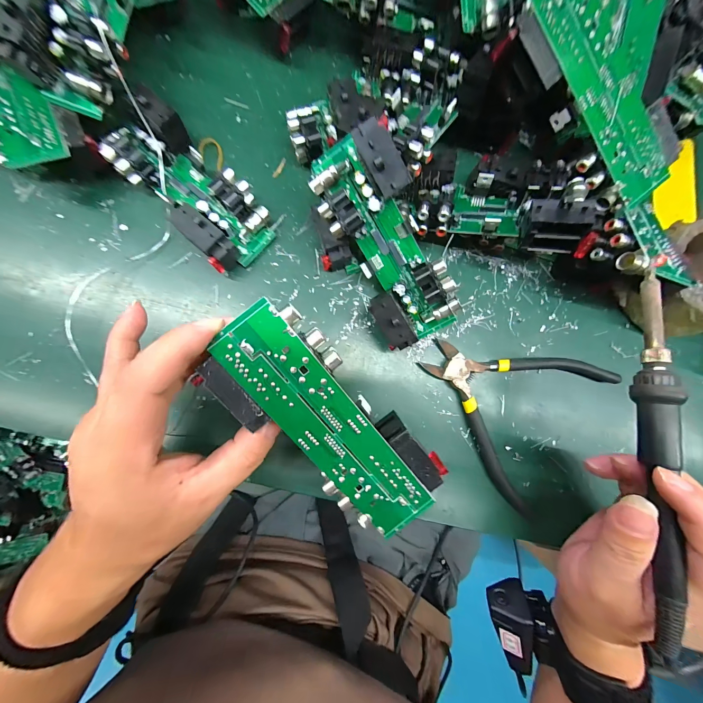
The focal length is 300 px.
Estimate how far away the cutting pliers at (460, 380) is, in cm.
23.5
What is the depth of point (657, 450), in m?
0.160
